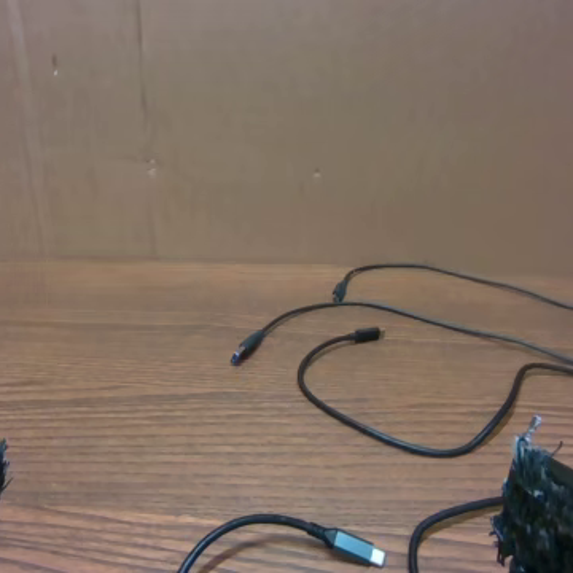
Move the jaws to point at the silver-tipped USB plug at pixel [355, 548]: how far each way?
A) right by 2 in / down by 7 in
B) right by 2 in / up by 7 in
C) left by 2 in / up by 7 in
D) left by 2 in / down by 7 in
A) right by 2 in / down by 7 in
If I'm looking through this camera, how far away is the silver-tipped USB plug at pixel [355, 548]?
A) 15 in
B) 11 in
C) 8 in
B) 11 in
